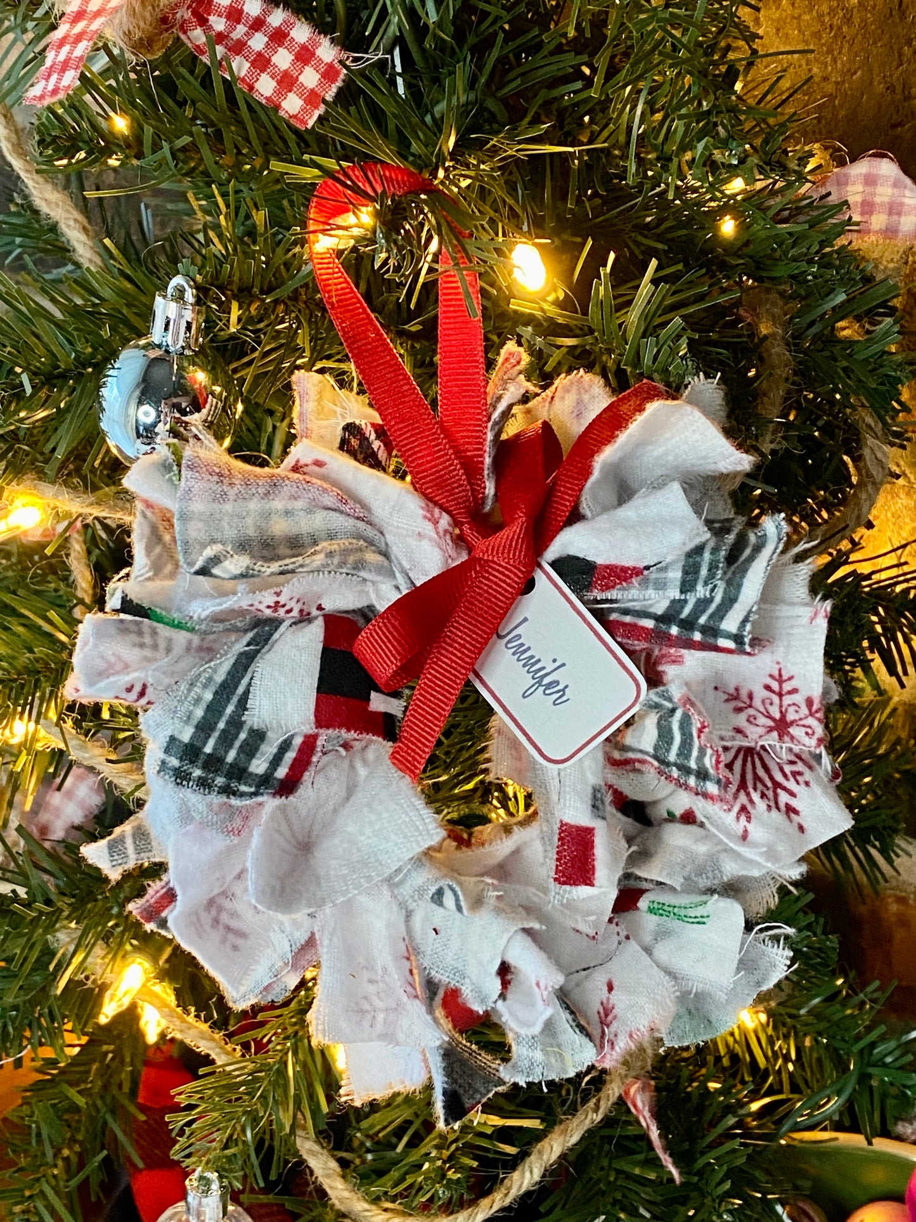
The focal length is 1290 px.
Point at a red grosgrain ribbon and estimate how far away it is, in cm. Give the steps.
Location: (449, 470)
Endpoints: (400, 167), (416, 779)
Size in pixels = sqrt((416 - 400)^2 + (779 - 167)^2) = 612 px
Physical size ≈ 13.0 cm
Distance from the camera = focal length * physical size / size in pixels = 1290 * 13.0 / 612 = 27.4 cm
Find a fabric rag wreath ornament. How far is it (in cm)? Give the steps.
Location: (340, 773)
Endpoints: (317, 195), (618, 1059)
Size in pixels = sqrt((618 - 317)^2 + (1059 - 195)^2) = 915 px
Physical size ≈ 19.5 cm
Distance from the camera = focal length * physical size / size in pixels = 1290 * 19.5 / 915 = 27.5 cm
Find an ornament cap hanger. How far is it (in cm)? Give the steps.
Location: (176, 317)
Endpoints: (174, 351), (179, 276)
Size in pixels = sqrt((179 - 174)^2 + (351 - 276)^2) = 75 px
Physical size ≈ 1.7 cm
Distance from the camera = focal length * physical size / size in pixels = 1290 * 1.7 / 75 = 29.2 cm
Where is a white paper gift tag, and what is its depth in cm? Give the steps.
Location: (556, 672)
Endpoints: (524, 594), (587, 748)
Size in pixels = sqrt((587 - 524)^2 + (748 - 594)^2) = 166 px
Physical size ≈ 3.4 cm
Distance from the camera = focal length * physical size / size in pixels = 1290 * 3.4 / 166 = 26.4 cm
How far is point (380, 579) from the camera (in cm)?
27.6
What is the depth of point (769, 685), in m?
0.275
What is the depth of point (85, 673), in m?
0.268
